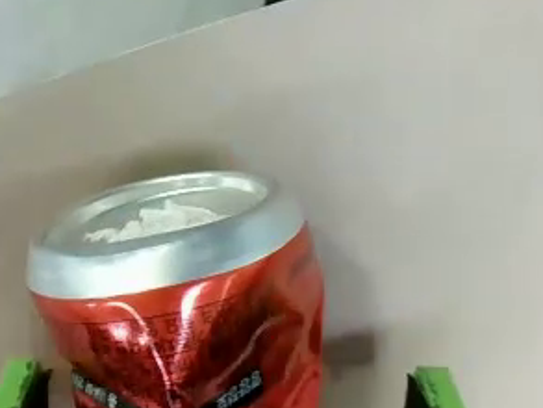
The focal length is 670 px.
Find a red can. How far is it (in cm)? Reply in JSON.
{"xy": [182, 316], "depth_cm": 10.5}
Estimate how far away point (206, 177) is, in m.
0.127
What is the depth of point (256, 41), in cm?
14.1
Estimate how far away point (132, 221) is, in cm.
11.6
